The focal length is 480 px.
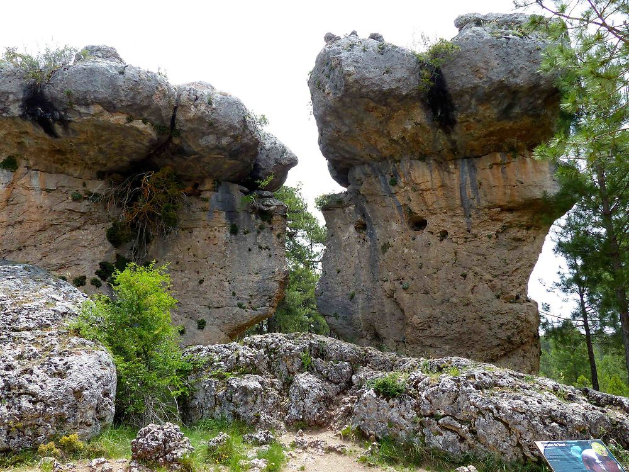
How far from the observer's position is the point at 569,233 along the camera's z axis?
11781 mm

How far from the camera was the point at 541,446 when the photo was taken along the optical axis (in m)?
5.21

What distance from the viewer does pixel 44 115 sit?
11898 mm

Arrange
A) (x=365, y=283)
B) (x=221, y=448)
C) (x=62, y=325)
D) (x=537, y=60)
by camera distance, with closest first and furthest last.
1. (x=221, y=448)
2. (x=62, y=325)
3. (x=537, y=60)
4. (x=365, y=283)

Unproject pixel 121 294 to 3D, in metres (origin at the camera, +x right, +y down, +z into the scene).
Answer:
(-3.11, 0.94, 7.68)

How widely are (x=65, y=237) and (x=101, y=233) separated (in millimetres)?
915

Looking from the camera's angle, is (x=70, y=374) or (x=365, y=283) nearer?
(x=70, y=374)

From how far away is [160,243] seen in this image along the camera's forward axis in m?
14.3

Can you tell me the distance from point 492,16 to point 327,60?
14.0 ft

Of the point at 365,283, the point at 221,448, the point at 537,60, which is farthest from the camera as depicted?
the point at 365,283

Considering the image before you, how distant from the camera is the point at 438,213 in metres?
13.3

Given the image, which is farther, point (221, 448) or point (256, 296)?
point (256, 296)

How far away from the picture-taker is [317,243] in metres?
24.0

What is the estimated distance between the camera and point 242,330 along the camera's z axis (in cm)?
1400

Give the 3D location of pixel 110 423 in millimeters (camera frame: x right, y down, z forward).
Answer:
(-2768, 2538, 6473)

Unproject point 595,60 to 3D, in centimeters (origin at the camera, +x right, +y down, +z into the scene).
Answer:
(379, -237, 644)

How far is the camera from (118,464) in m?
5.46

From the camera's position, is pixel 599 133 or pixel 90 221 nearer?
pixel 599 133

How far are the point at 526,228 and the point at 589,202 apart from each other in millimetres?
2162

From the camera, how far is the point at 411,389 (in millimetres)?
6996

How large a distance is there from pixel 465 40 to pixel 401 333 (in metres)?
7.79

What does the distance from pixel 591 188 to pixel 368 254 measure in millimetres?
6036

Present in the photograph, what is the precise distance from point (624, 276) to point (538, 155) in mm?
4672
